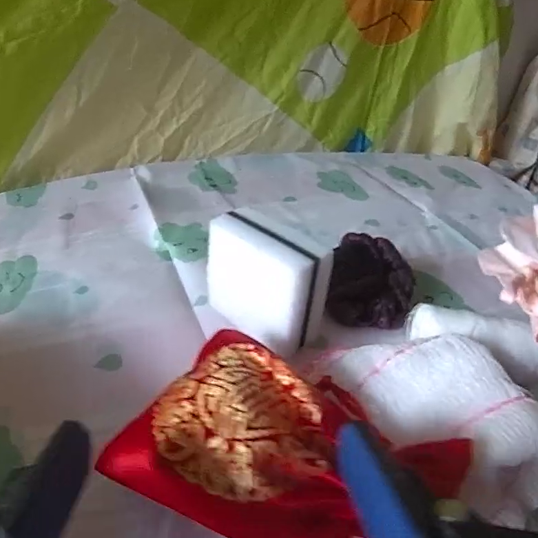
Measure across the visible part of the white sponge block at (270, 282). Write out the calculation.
Actual size ≈ 6.4 cm
Endpoints: (208, 249), (323, 311)
Size in pixels = √((323 − 208)² + (311 − 249)²) = 131 px
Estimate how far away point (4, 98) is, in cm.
30.0
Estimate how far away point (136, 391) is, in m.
0.19
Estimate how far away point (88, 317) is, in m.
0.23
